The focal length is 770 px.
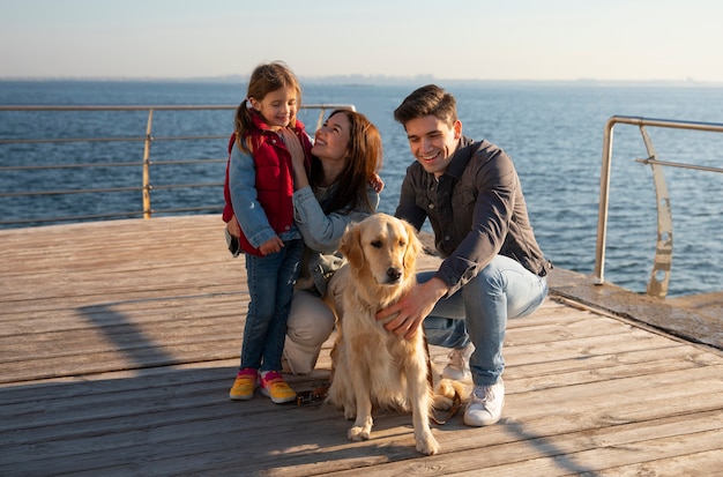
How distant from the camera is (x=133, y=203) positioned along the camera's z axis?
20109 millimetres

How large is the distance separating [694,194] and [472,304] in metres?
17.0

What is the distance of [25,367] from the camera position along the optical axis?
3441 mm

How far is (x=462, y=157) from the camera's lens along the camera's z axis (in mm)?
3016

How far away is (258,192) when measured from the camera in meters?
3.09

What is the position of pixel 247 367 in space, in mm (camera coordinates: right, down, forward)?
(-469, 534, 3186)

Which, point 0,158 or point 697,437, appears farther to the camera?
point 0,158

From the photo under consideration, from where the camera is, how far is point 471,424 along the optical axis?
2.80m

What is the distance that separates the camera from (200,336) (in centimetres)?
386

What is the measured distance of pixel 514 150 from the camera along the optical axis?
103 feet

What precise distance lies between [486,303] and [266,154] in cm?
103

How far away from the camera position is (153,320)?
13.5ft

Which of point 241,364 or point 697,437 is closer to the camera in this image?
point 697,437

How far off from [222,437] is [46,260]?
326 centimetres

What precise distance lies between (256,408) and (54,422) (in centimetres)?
75

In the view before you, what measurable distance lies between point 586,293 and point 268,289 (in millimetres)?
2246

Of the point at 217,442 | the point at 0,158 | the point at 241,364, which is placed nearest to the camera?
the point at 217,442

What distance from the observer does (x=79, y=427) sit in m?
2.82

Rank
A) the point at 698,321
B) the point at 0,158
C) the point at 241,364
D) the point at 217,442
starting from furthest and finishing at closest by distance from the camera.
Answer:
the point at 0,158 → the point at 698,321 → the point at 241,364 → the point at 217,442

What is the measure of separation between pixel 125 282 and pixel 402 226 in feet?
9.02

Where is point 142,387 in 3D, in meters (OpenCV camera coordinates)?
(-0.91, 0.62, 3.21)

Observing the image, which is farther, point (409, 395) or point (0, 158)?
point (0, 158)

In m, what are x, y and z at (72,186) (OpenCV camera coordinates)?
(-8.17, -1.47, 21.80)
